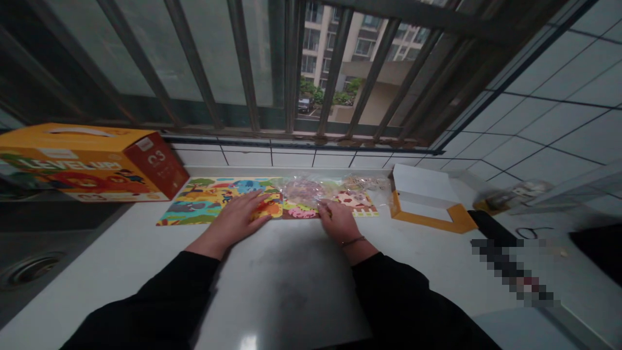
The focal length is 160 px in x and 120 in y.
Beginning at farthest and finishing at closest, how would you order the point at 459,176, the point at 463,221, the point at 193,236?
the point at 459,176 → the point at 463,221 → the point at 193,236

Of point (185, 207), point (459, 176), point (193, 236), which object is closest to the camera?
point (193, 236)

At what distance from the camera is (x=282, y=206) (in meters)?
0.485

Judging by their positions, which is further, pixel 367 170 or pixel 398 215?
pixel 367 170

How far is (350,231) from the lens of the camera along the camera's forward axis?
1.179 feet

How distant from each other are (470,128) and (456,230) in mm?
444

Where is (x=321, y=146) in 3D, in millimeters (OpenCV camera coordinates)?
(18, -129, 524)

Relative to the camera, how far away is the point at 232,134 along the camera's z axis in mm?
455

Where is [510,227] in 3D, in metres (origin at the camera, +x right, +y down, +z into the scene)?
(0.677, 0.240, 0.541)

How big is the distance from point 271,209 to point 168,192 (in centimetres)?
29.1

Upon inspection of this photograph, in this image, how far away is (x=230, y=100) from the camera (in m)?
0.479

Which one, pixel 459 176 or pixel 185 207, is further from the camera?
pixel 459 176

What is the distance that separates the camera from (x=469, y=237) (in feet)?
1.457

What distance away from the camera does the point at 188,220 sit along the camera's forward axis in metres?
0.405

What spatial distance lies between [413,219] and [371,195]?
160 mm

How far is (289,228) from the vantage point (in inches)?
16.43

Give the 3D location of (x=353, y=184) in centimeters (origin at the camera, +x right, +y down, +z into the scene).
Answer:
(14.3, 4.4, 58.6)

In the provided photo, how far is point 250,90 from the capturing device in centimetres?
37.8

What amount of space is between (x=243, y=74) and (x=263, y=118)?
8.06 inches

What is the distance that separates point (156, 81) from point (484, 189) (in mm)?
1139

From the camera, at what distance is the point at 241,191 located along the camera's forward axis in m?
0.515

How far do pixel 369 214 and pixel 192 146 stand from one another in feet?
1.989

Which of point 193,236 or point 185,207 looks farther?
point 185,207
